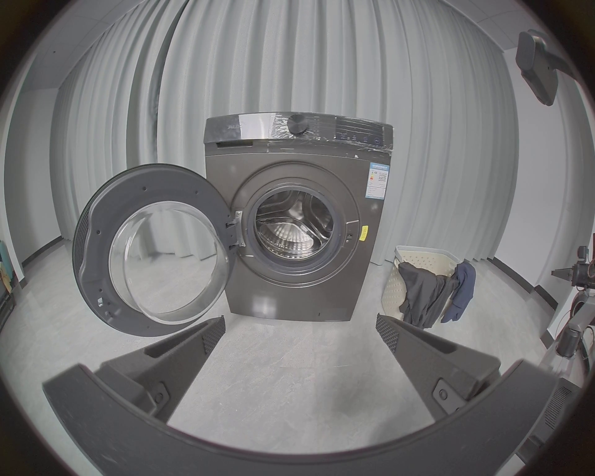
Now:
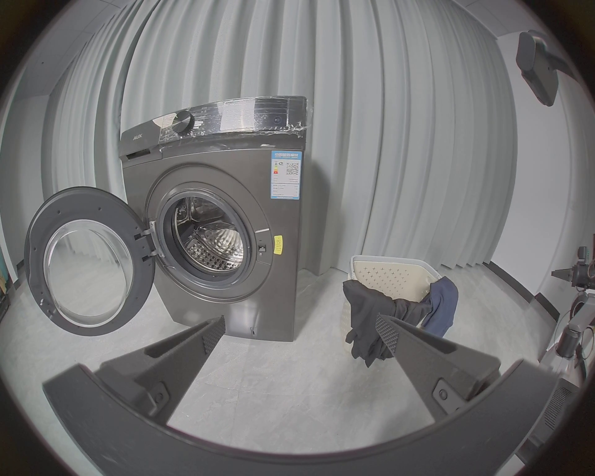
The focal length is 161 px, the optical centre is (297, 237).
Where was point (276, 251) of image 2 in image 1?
[361, 238]
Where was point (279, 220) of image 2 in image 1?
[368, 214]
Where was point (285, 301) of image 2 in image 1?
[356, 281]
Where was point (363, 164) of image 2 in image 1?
[394, 170]
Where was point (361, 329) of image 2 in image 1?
[413, 301]
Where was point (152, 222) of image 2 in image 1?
[239, 212]
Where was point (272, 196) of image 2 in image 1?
[366, 196]
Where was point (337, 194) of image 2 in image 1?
hidden
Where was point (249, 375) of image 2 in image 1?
[319, 353]
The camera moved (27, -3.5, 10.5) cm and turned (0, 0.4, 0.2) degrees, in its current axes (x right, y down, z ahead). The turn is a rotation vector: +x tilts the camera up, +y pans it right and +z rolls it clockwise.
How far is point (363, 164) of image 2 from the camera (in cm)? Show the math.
In image 1: (394, 170)
Lens distortion: too large to triangulate
Depth ≈ 82.7 cm
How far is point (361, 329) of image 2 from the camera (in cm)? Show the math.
In image 1: (413, 301)
Lens distortion: too large to triangulate
Depth ≈ 43.2 cm
